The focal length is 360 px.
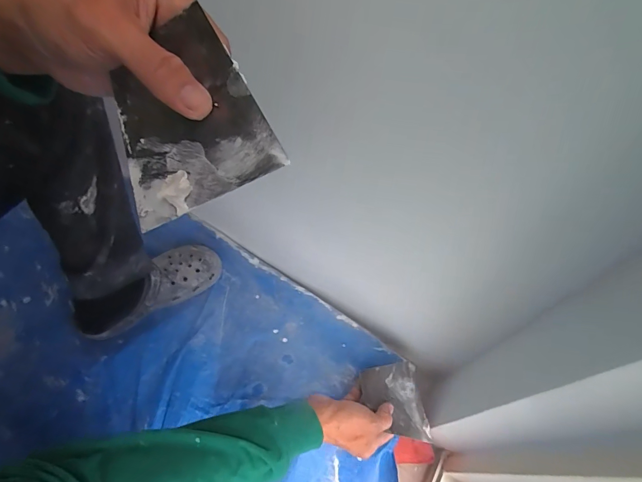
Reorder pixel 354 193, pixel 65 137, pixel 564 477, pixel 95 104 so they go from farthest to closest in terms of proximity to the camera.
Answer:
pixel 354 193, pixel 95 104, pixel 65 137, pixel 564 477

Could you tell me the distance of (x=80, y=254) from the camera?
0.498 m

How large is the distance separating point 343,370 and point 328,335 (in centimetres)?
6.2

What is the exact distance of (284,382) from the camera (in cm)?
57.7

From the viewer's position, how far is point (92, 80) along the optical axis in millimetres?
220

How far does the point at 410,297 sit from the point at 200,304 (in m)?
0.387

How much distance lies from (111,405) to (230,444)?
0.327 metres

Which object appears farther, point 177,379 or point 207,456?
point 177,379

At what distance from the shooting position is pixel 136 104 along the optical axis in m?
0.214

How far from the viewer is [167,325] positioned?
64.2 cm

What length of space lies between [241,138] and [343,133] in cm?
28.4

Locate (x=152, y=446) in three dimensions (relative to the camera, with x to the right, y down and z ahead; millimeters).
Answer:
(-159, 194, 341)

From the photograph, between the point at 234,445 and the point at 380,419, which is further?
the point at 380,419

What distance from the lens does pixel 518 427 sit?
0.336 meters

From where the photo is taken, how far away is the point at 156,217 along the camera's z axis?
0.220 meters

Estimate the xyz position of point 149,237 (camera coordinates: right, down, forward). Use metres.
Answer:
(-0.348, -0.008, 0.734)

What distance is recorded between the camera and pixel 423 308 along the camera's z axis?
0.548 m

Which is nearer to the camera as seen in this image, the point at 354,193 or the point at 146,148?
the point at 146,148

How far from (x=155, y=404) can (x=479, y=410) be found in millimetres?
476

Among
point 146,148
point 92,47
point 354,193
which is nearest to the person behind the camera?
point 92,47

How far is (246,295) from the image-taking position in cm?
67.7

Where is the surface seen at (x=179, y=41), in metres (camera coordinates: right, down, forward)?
(-0.077, -0.109, 0.197)

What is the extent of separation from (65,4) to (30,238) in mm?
742
